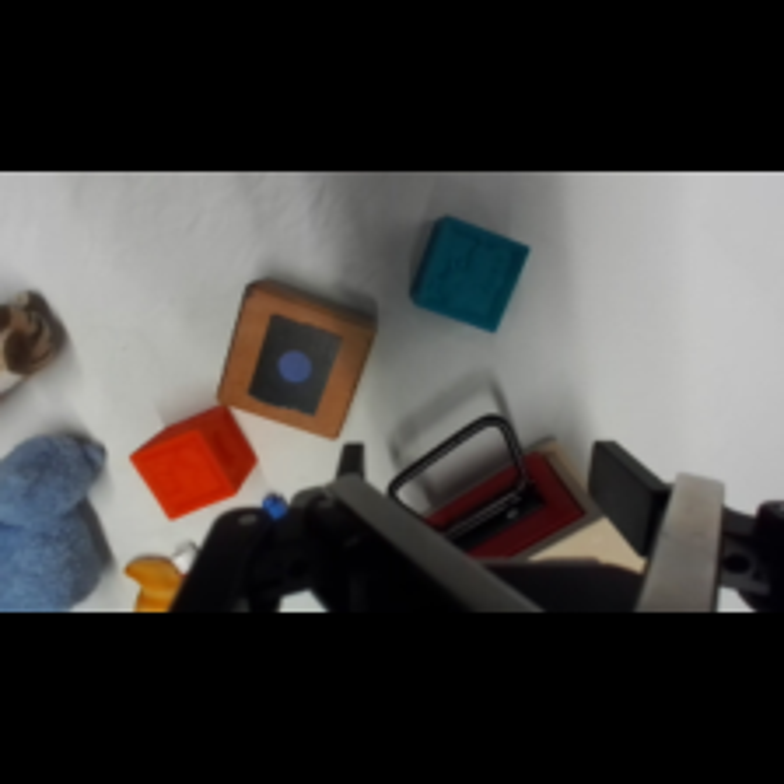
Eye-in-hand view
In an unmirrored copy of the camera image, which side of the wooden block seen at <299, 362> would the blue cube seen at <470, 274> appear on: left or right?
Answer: Right.
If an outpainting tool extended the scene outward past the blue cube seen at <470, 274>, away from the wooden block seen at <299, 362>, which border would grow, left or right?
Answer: Right.
